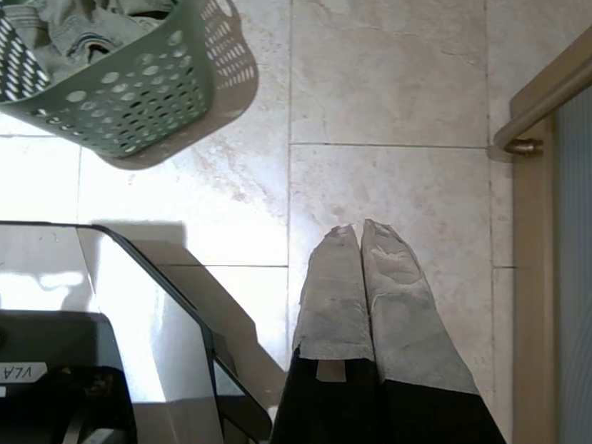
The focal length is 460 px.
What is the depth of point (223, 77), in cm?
74.5
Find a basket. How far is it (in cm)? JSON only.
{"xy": [130, 99], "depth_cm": 52.7}
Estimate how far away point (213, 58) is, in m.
0.743
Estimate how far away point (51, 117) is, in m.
0.472
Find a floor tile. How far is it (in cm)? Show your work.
Location: (390, 63)
Edges: (293, 71), (485, 71)
Apparent size = 485 - 293 = 192 px
Real size ≈ 32.0 cm
Distance = focal length × real size / apparent size = 460 × 32.0 / 192 = 76.7 cm
